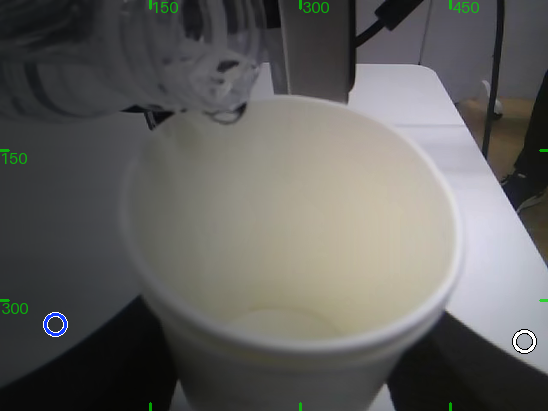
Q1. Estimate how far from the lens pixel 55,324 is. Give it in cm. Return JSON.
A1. {"estimate_cm": 22.9}

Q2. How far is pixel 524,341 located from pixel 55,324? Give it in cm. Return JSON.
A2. {"estimate_cm": 24.5}

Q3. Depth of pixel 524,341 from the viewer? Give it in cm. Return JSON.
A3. {"estimate_cm": 21.5}

